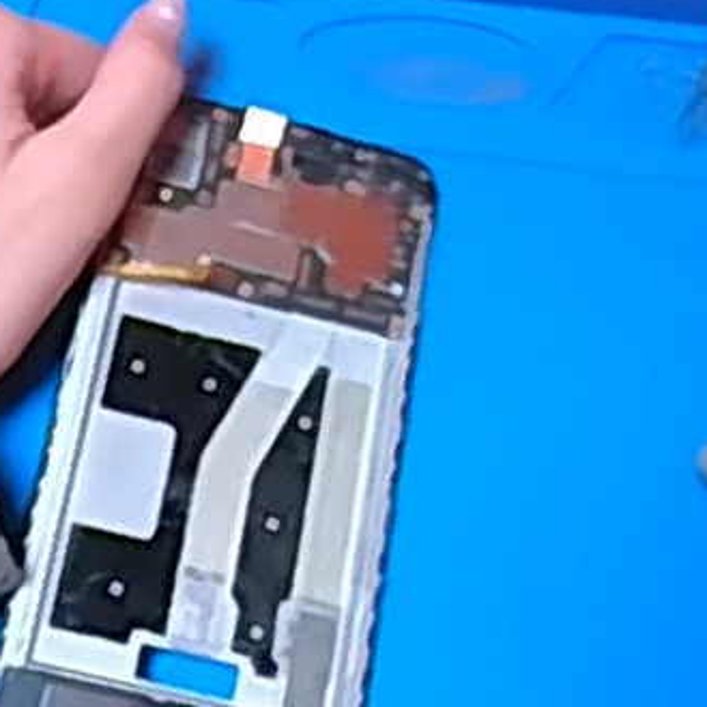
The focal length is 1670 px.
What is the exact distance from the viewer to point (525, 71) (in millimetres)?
394

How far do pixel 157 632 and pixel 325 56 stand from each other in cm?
14.5

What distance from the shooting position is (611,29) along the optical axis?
1.311 feet

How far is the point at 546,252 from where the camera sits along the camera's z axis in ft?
1.224

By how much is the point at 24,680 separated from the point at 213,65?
0.154m

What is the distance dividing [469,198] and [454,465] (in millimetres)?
61

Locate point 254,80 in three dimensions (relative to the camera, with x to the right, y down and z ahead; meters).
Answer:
(-0.023, -0.064, 0.390)

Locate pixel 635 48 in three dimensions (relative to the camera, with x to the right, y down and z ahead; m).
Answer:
(0.067, -0.072, 0.395)

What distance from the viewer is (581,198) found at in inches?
14.82

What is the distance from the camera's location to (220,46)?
0.394 m

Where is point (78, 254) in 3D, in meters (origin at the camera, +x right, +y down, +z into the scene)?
(-0.055, -0.020, 0.330)

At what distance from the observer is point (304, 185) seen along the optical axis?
1.198ft

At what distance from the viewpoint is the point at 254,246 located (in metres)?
0.358

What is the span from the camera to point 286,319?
357mm

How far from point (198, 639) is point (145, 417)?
0.150ft

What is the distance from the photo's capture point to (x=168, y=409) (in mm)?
344

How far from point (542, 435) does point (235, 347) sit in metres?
0.068

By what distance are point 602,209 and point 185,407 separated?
10.4 cm
